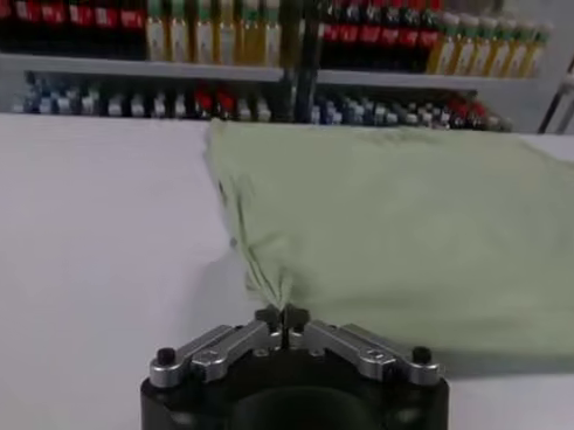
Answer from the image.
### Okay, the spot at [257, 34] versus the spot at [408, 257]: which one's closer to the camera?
spot at [408, 257]

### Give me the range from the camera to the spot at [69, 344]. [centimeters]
24.5

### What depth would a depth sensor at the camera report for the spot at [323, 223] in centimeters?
40.8

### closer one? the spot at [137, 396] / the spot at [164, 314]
spot at [137, 396]

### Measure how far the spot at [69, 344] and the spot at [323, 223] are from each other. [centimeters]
25.7

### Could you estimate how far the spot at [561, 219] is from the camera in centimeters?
48.8

